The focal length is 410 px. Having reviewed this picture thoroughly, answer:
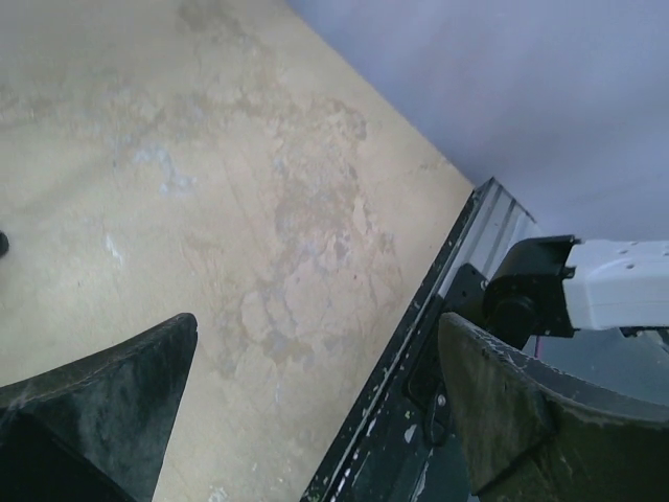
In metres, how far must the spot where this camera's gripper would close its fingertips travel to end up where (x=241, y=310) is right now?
0.21

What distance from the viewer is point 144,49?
0.42 m

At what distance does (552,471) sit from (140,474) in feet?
0.32

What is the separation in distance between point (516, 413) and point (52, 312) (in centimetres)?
29.9

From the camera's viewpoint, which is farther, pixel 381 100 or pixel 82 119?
pixel 381 100

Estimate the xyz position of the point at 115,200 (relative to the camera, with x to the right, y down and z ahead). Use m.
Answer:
(-0.183, -0.044, 0.330)

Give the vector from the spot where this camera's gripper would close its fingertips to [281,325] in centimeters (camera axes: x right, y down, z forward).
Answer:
(-4.2, 3.7, 20.6)

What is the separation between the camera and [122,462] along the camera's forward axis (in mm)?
96

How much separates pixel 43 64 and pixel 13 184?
0.13m

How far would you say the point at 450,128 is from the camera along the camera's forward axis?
23.97 inches

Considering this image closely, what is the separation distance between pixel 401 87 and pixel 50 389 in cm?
61.1

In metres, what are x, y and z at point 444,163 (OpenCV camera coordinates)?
(0.155, -0.134, 0.600)

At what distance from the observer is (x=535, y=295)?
1.068 feet

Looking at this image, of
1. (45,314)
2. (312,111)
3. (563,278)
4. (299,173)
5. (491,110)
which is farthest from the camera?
(491,110)

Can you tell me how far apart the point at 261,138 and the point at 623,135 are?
1.476ft

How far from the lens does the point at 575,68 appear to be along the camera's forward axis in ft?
1.62

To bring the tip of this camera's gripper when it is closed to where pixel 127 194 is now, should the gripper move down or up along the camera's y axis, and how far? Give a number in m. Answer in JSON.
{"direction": "up", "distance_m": 0.075}

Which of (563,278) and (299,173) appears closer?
(563,278)

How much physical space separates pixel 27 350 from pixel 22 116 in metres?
0.19

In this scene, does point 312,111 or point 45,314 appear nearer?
point 45,314

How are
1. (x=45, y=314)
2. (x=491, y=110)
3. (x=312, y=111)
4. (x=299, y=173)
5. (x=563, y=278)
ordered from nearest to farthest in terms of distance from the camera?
(x=45, y=314) → (x=563, y=278) → (x=299, y=173) → (x=312, y=111) → (x=491, y=110)

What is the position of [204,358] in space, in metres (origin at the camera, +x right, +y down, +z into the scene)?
(-0.103, 0.079, 0.310)

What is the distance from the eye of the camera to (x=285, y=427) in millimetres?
317

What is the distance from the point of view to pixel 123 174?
1.129 feet

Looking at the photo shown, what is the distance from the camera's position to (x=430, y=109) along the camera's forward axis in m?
0.60

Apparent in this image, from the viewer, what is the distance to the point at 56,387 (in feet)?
0.26

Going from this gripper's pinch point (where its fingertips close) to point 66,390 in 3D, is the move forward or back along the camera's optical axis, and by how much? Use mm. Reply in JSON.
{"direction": "back", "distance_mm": 70}
